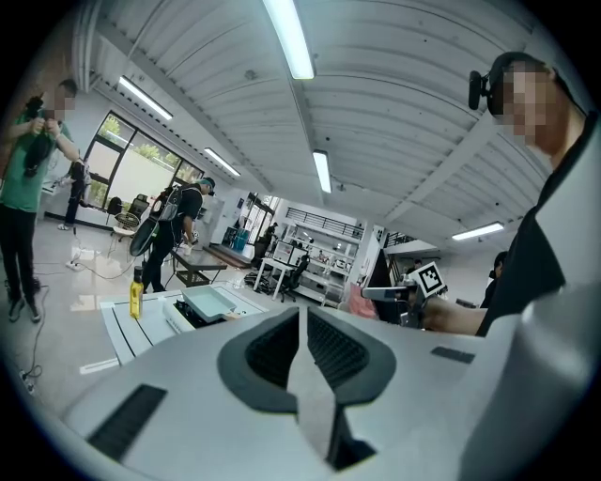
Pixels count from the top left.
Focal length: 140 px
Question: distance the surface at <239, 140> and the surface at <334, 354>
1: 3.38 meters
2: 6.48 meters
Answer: 1

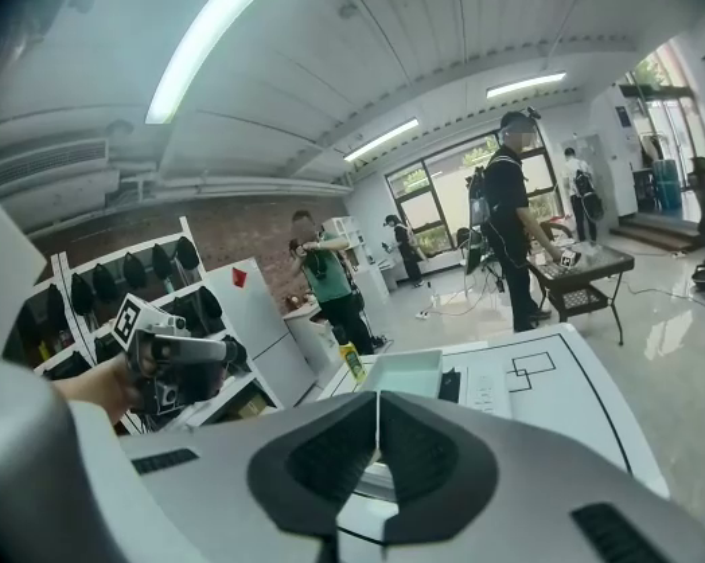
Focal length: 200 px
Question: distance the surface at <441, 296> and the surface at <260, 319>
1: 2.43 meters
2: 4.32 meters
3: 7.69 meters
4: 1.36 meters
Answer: 1

